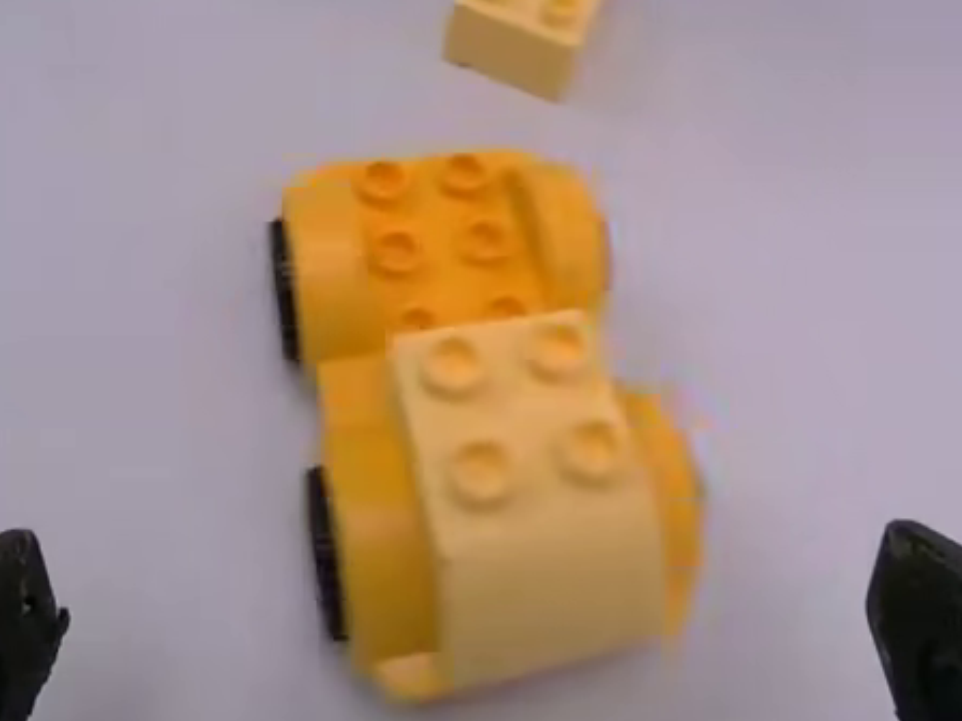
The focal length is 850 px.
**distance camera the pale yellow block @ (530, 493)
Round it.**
Somewhere near 5 inches.

